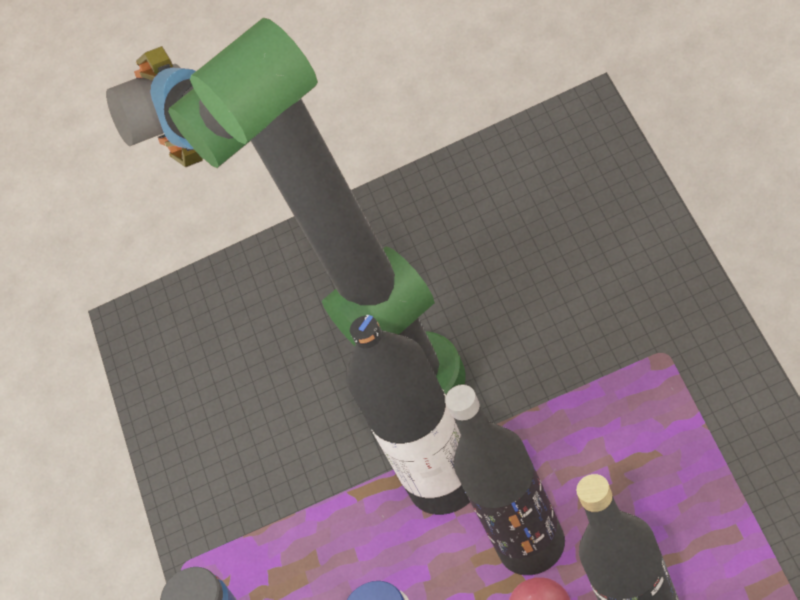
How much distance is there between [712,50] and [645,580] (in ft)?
6.307

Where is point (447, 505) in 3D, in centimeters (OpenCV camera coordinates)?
(5.3, 23.0, 217.0)

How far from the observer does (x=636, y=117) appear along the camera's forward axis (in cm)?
357.5

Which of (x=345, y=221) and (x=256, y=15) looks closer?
(x=345, y=221)

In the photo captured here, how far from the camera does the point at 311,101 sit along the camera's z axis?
12.605 ft

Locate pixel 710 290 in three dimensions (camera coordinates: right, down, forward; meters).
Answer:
(0.361, -0.011, 2.261)

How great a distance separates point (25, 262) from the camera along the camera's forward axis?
12.502ft

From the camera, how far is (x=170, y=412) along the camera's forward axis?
93.99 inches

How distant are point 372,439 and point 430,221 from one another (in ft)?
1.050

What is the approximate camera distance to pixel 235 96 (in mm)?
1871

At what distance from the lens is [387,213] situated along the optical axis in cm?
247.4

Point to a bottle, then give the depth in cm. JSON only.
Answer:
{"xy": [406, 414], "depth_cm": 202.5}

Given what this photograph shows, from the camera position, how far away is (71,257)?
378.3 cm

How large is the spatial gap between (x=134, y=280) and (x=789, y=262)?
123.5 centimetres

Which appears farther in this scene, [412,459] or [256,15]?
[256,15]

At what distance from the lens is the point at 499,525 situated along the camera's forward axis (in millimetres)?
2024

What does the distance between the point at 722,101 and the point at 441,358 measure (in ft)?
4.730

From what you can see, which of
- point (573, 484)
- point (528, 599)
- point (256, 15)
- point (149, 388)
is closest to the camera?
point (528, 599)
